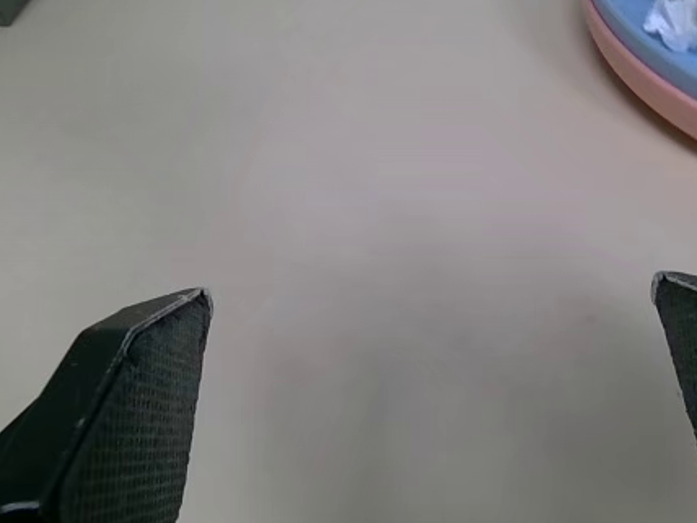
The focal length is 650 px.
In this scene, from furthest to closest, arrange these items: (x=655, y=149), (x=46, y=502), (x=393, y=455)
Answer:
(x=655, y=149) → (x=393, y=455) → (x=46, y=502)

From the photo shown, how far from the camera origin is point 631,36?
205 millimetres

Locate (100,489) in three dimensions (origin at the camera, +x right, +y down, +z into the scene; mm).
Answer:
(-24, 22, 63)

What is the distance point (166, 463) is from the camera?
0.080 metres

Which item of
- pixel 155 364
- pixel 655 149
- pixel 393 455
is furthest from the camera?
pixel 655 149

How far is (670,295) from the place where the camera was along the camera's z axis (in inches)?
3.76

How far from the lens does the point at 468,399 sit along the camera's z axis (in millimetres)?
152

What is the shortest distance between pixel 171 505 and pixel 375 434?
77mm

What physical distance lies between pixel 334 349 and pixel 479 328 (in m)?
0.038

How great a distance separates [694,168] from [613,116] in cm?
3.4

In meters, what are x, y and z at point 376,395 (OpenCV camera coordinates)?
(0.007, 0.033, 0.158)

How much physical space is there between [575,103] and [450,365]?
0.122m

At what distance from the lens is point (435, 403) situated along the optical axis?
0.505ft

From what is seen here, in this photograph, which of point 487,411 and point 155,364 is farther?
point 487,411

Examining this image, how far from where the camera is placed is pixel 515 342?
157 mm

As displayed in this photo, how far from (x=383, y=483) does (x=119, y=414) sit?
88 mm

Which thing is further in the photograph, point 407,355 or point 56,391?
point 407,355

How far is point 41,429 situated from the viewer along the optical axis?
0.204 ft

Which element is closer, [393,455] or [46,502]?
[46,502]

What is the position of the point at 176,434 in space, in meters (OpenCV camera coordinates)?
(-0.022, 0.022, 0.084)

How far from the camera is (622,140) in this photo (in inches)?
8.50

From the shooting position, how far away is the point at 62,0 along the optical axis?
11.49 inches
